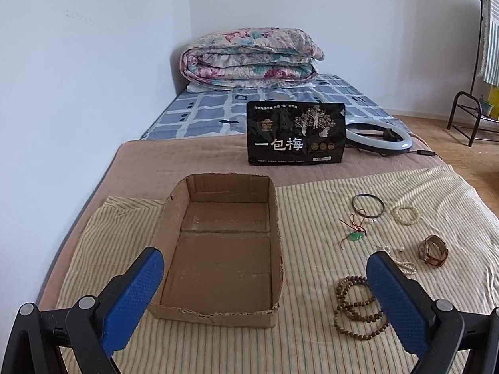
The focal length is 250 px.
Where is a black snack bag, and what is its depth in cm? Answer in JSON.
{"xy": [286, 132], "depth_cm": 56.0}
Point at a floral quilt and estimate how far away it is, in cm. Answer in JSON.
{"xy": [251, 56], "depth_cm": 114.5}
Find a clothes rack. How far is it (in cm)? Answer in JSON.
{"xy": [460, 128], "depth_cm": 167.1}
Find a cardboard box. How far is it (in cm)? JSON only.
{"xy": [215, 235], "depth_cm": 40.1}
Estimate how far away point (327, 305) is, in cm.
29.8
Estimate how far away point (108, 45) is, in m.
0.528
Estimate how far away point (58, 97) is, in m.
0.361
